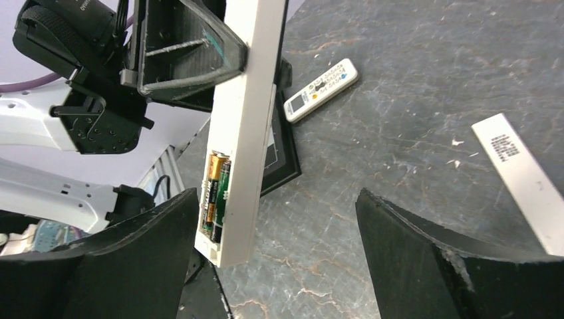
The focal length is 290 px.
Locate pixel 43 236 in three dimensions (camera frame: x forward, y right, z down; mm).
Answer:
(870, -724, 232)

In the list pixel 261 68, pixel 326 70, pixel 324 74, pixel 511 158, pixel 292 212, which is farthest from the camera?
pixel 326 70

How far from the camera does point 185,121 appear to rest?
0.762 metres

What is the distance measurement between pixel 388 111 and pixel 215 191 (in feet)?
0.980

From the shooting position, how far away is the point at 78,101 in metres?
0.285

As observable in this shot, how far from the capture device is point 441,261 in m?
0.070

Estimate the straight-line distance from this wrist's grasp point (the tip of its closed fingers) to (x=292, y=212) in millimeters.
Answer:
264

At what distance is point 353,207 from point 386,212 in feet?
0.828

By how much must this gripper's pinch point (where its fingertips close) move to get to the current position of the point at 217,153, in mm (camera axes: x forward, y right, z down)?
(8, -33, -21)

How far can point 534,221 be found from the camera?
0.779 ft

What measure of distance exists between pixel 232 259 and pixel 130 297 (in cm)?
7.2

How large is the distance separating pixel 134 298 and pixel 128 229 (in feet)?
0.068

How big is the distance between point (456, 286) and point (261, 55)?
121 millimetres

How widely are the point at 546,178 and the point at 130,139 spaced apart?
15.48 inches

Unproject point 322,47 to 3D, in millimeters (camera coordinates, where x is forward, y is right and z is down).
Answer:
(537, 79, -212)

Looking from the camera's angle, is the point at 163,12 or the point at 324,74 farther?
the point at 324,74

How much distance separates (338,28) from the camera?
53.2cm

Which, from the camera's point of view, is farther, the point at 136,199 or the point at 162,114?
the point at 162,114

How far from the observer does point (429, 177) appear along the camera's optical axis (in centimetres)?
31.0

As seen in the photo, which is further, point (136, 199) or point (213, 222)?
point (136, 199)

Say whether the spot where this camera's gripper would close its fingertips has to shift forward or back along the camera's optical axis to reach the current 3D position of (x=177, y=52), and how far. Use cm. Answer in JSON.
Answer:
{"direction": "forward", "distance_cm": 1.9}

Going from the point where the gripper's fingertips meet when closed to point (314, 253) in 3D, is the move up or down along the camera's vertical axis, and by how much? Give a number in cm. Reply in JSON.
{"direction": "down", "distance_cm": 9.9}

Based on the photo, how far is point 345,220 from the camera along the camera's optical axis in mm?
350

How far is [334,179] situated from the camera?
388mm

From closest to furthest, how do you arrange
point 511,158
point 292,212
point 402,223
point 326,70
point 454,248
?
point 454,248 → point 402,223 → point 511,158 → point 292,212 → point 326,70

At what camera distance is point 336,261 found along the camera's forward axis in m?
0.334

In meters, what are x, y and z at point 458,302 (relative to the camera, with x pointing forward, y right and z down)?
(0.064, 0.040, 0.032)
